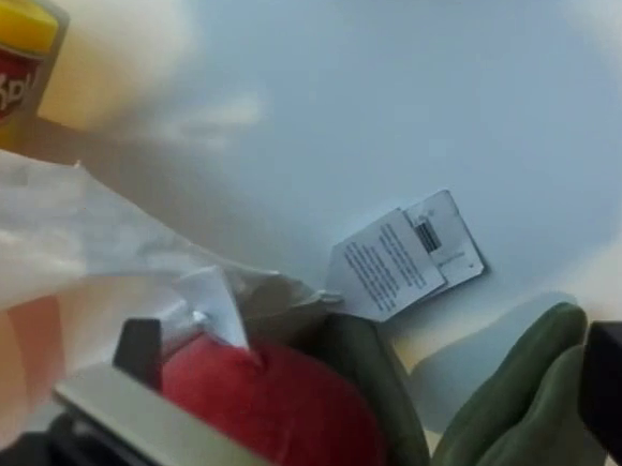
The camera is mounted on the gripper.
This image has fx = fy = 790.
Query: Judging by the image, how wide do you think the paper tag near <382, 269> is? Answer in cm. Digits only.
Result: 3.2
